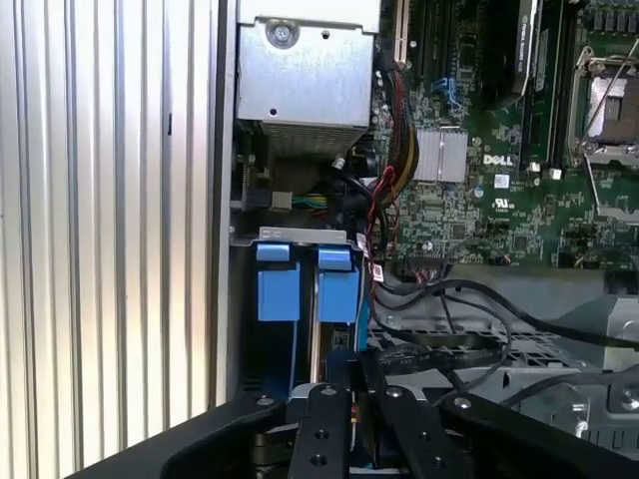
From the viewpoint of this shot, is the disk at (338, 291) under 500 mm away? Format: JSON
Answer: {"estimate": true}
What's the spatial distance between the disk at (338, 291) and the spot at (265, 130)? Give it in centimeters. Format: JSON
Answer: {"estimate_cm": 9.2}
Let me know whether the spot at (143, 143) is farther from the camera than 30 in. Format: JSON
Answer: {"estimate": false}
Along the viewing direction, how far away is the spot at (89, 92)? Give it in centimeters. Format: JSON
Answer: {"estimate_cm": 32.2}
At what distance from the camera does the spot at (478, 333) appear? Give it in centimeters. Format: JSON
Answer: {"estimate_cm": 34.8}
